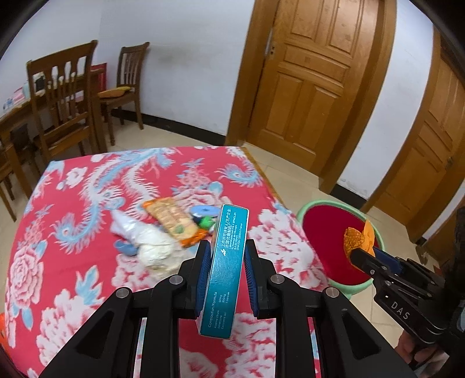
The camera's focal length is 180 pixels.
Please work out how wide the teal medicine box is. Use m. 0.017 m.
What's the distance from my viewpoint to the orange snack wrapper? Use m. 0.243 m.
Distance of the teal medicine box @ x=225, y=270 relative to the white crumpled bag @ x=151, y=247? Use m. 0.103 m.
